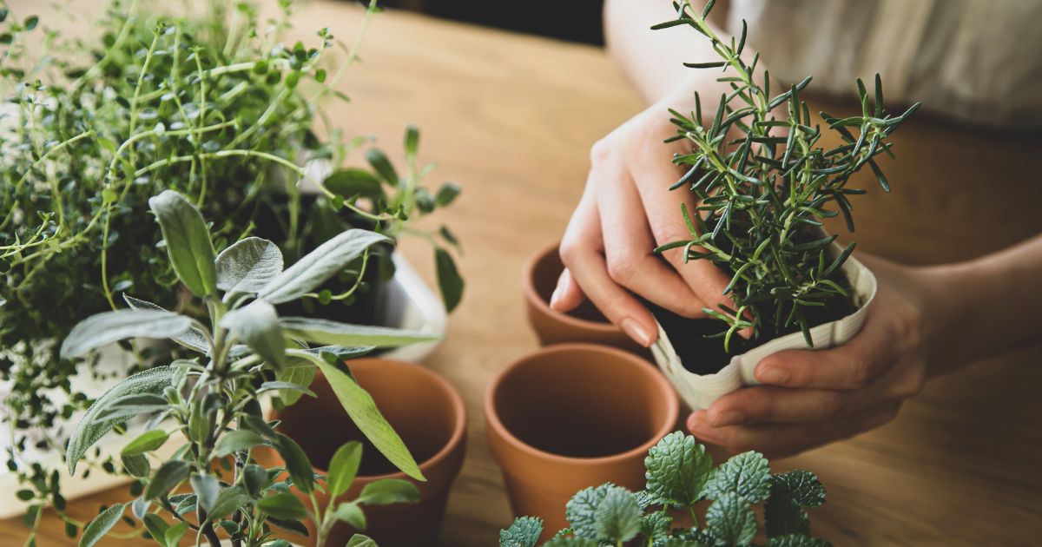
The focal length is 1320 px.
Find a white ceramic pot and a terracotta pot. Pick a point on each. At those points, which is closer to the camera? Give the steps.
White ceramic pot: at (749, 359), depth ≈ 54.7 cm
Terracotta pot: at (574, 425), depth ≈ 62.2 cm
Comparison: 54.7 < 62.2
Closer to the camera: white ceramic pot
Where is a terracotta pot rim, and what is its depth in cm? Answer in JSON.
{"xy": [583, 460], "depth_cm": 53.3}
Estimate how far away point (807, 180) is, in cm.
49.3
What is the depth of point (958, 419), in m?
0.658
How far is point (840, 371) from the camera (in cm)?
56.2
